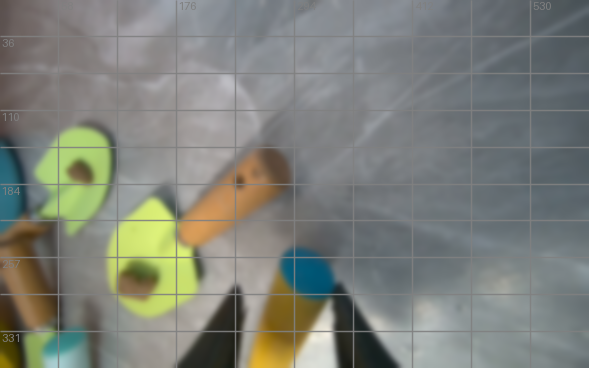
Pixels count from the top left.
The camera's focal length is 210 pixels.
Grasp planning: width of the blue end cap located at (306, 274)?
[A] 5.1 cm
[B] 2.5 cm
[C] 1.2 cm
B
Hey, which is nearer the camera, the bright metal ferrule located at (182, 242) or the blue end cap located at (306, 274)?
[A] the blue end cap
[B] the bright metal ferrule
A
